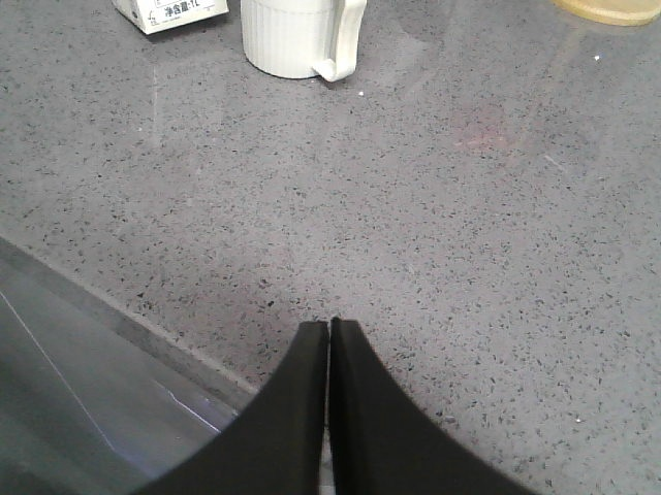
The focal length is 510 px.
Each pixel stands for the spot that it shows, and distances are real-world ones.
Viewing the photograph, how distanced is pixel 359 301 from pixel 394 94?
0.629 ft

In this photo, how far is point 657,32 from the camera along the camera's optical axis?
1.650 feet

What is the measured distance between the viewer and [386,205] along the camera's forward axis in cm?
31.6

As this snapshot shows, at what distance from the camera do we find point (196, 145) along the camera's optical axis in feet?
1.09

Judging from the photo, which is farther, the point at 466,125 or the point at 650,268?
the point at 466,125

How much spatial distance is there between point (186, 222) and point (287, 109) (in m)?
0.12

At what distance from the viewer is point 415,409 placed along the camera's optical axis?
0.246 ft

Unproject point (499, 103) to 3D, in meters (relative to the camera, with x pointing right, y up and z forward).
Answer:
(0.134, 0.103, 0.398)

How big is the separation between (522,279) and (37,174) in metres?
0.29

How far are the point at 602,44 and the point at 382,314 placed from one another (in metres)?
0.38

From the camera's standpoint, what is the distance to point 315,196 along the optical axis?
0.32 metres

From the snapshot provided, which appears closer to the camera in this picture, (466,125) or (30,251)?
(30,251)

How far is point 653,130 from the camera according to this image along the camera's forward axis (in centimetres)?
39.9

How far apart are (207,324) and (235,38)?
0.26 meters

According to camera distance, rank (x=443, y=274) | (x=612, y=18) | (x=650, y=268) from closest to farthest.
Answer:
(x=443, y=274) → (x=650, y=268) → (x=612, y=18)

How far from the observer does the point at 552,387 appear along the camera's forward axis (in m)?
0.25

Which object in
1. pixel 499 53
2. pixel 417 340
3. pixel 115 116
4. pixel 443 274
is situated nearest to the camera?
pixel 417 340

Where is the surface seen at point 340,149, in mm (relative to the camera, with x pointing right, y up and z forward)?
(9, 59, 345)

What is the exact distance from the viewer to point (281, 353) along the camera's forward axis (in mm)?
247

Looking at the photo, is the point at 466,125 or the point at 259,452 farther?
the point at 466,125

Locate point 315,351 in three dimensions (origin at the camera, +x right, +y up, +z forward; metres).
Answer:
(-0.002, -0.022, 0.096)

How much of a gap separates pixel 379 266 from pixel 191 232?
108 millimetres

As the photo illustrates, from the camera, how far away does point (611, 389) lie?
0.25 meters
